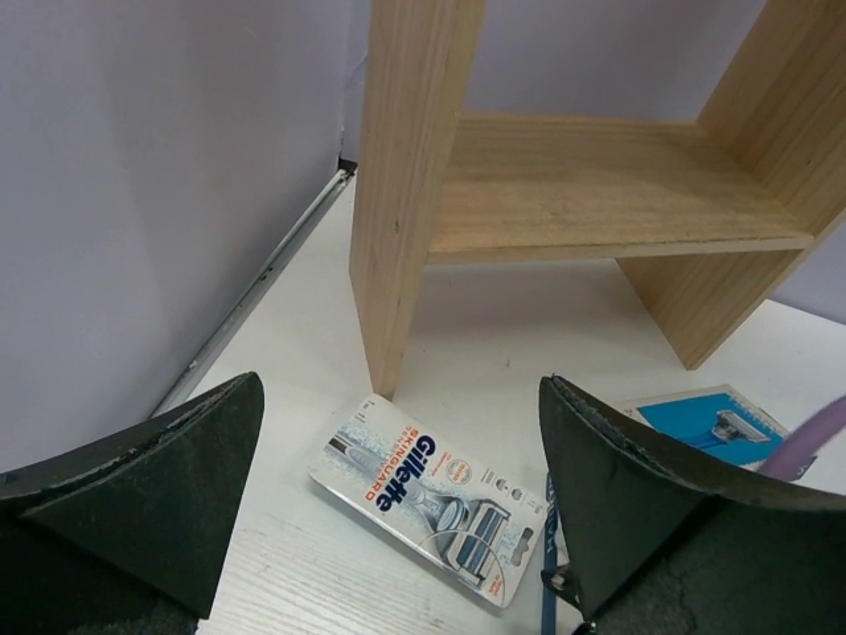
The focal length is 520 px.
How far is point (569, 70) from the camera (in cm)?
63.0
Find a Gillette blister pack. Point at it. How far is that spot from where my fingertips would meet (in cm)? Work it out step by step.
Where the fingertips would meet: pixel (402, 383), depth ≈ 14.9 cm
Gillette blister pack: pixel (459, 512), depth ≈ 44.9 cm
Forward = object depth - fingertip depth = 44.9 - 14.9 = 30.0 cm
Right of the fingertips ≈ 3.9 cm
Down from the fingertips ≈ 14.6 cm
Distance = sqrt(forward^2 + right^2 + down^2) = sqrt(30.0^2 + 3.9^2 + 14.6^2) = 33.6 cm
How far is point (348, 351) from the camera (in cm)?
56.7
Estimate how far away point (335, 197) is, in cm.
76.3
